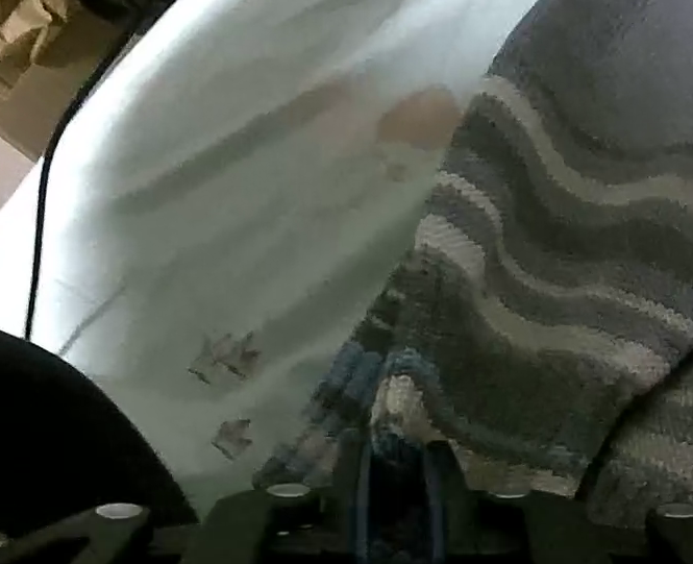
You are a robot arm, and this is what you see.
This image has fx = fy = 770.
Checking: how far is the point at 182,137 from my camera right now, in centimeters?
37.3cm
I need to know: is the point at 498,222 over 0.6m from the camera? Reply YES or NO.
NO
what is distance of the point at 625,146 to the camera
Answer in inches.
8.7in
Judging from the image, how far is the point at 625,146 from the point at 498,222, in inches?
1.8in
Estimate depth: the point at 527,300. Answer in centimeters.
21.2cm
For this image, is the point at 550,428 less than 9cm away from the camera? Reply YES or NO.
NO
